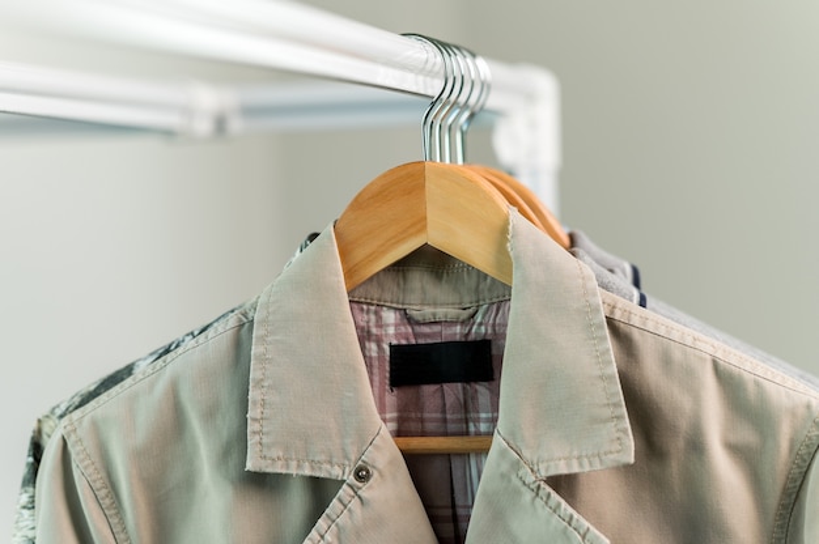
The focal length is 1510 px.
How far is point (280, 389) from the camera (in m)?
0.79
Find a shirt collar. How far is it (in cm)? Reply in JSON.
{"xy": [533, 382], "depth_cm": 76.6}
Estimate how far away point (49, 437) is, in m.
0.83
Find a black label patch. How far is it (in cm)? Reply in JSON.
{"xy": [441, 362], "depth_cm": 84.1}
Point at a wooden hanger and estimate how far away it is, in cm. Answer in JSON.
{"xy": [415, 225], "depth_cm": 80.1}
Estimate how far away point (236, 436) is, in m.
0.80
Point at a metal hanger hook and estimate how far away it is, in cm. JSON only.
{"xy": [453, 101], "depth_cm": 86.5}
